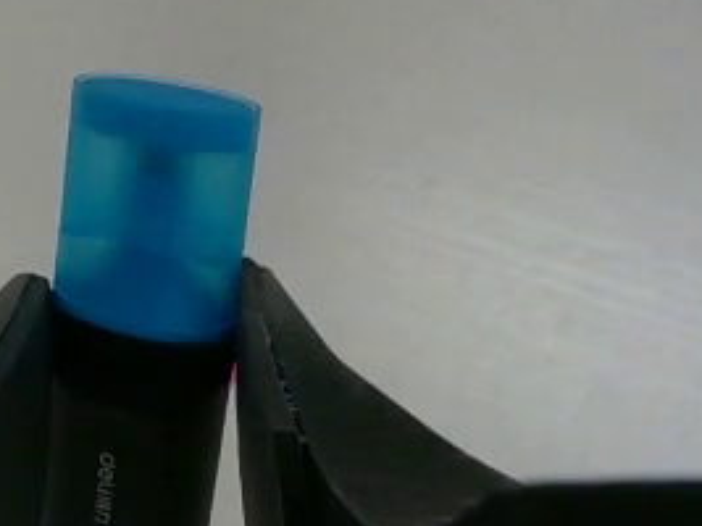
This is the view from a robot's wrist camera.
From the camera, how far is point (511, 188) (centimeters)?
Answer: 29.0 centimeters
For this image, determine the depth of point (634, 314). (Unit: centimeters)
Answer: 28.6 centimeters
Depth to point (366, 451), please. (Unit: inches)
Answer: 3.4 inches
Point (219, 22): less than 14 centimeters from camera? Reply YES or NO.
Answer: NO
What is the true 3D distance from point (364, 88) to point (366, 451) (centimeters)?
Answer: 21.6 centimeters
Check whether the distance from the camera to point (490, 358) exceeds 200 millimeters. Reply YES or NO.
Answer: YES
